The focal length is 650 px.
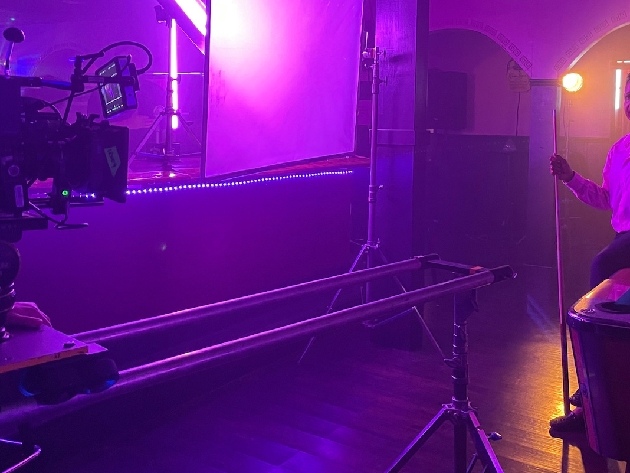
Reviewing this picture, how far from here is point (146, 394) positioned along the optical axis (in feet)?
10.7

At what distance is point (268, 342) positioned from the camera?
1.30m

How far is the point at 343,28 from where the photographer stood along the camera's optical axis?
13.3 feet

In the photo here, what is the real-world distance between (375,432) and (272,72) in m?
1.90

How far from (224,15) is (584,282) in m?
4.31

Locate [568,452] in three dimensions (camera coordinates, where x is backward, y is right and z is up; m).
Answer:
(-2.78, 1.11, -0.94)

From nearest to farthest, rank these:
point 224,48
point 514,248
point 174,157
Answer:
point 224,48 → point 174,157 → point 514,248

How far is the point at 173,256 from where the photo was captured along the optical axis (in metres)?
3.49

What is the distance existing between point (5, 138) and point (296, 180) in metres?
3.44

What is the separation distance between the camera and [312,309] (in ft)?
15.1

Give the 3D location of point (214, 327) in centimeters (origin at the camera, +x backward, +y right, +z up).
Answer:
(-378, -57, -52)

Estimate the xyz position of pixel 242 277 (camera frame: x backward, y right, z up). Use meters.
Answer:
(-4.02, -0.44, -0.25)

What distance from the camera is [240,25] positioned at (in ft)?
10.3

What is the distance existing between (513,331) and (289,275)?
162cm

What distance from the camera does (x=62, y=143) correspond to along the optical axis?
1127 mm

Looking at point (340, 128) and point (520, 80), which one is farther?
point (520, 80)

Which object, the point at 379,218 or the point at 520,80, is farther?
the point at 520,80

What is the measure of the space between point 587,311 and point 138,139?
5.98 meters

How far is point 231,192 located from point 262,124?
589mm

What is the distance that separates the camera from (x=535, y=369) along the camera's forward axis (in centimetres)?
378

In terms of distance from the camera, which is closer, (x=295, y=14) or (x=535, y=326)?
(x=295, y=14)

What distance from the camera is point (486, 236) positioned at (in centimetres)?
806

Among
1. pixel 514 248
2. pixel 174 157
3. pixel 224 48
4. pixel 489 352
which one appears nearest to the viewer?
pixel 224 48
